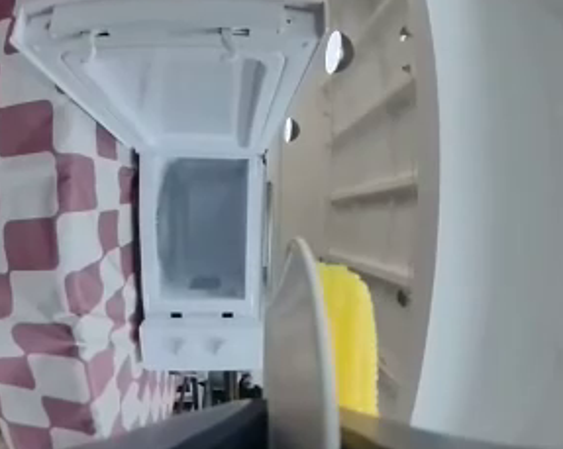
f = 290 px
| depth at the spot at (99, 6) | 0.17 m |
| the spot at (385, 79) to the spot at (356, 130) straight line | 1.12 m |
| the spot at (136, 275) depth | 0.56 m |
| estimated depth of the spot at (487, 100) | 1.72 m |
